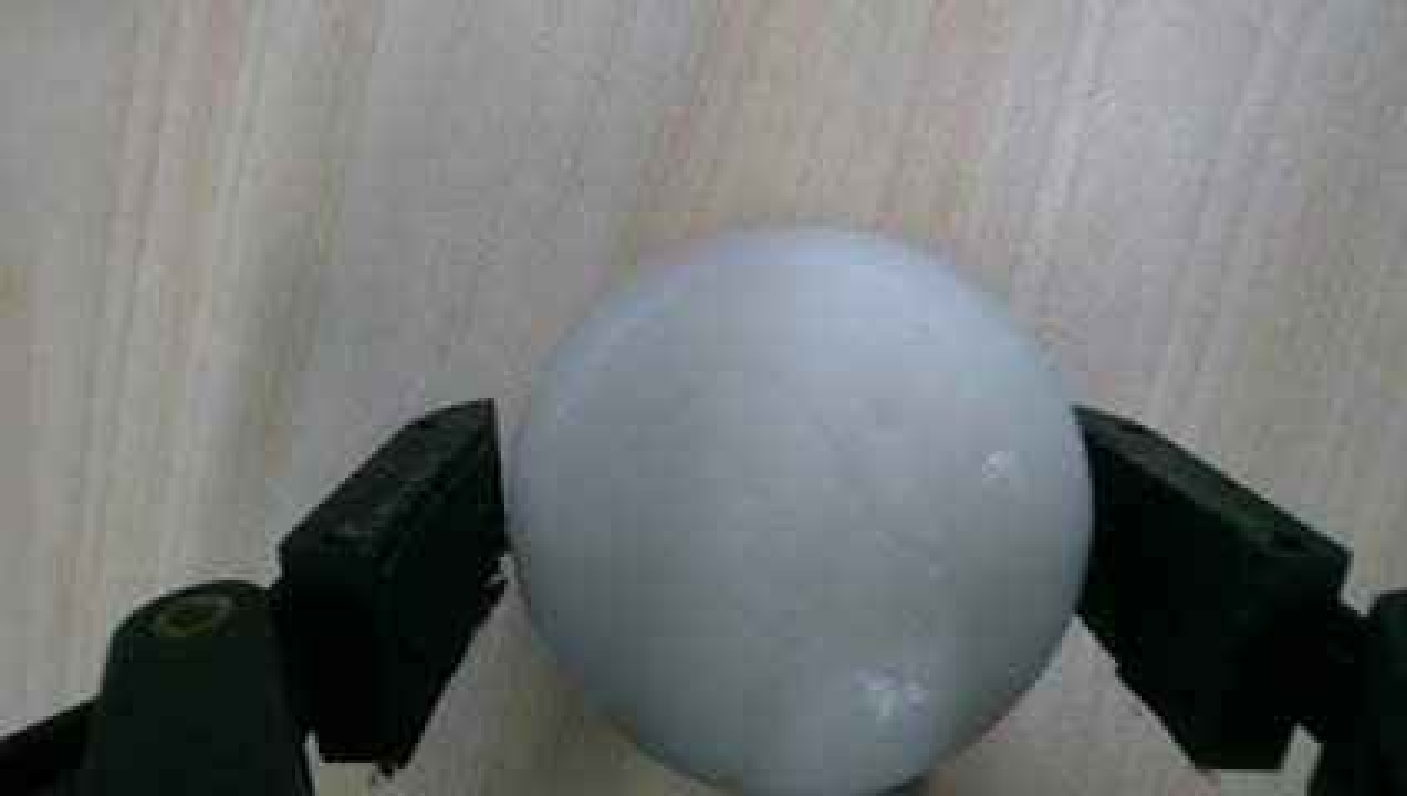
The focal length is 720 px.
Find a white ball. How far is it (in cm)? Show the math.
Pixel: (798, 485)
Edges: (603, 298), (997, 716)
Size in the image = √((997 - 603)² + (716 - 298)²) = 574 px
Physical size ≈ 5.7 cm
Depth = focal length × physical size / size in the image = 720 × 5.7 / 574 = 7.1 cm
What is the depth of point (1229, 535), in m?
0.066
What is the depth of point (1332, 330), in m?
0.105
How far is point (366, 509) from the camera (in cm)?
6.9
